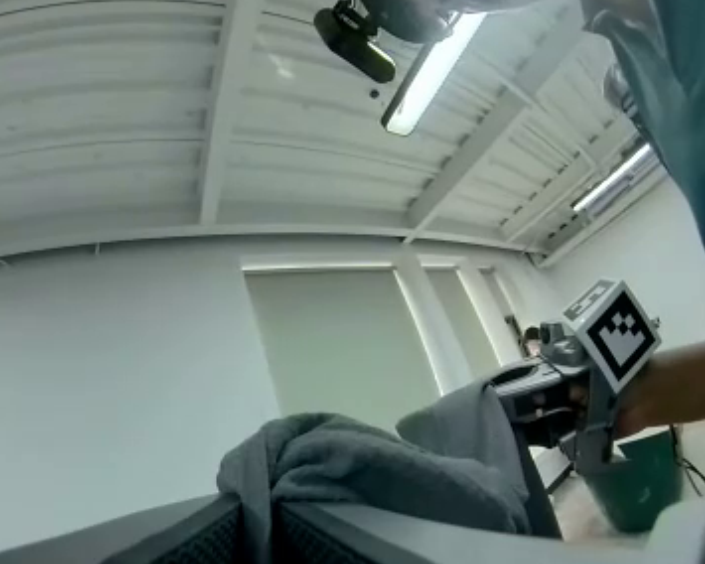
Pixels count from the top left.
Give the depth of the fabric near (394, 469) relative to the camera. Estimated at 0.11 meters.
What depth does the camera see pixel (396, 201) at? Somewhere near 2.80 meters.
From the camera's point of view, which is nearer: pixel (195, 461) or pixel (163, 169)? Pixel (195, 461) is closer.
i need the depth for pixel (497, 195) Its depth is about 3.35 meters.
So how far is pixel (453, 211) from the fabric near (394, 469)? My estimate is 3.45 meters.
